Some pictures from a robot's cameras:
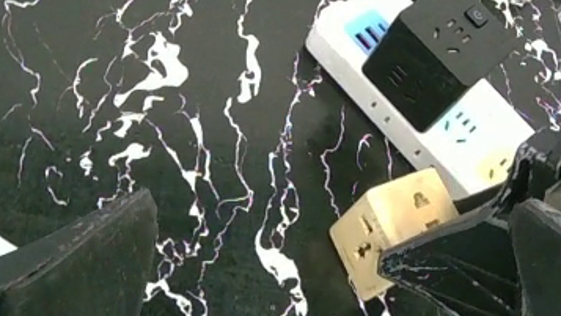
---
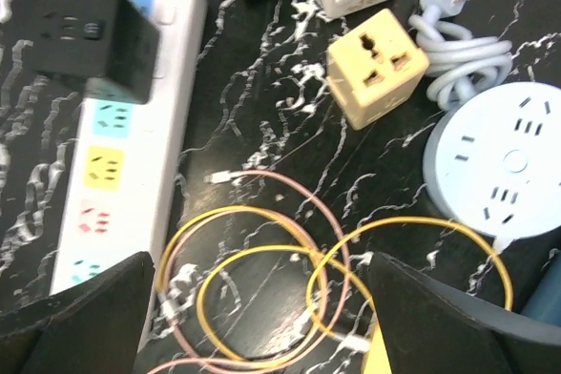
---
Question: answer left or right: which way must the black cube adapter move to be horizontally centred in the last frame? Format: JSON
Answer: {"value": "right"}

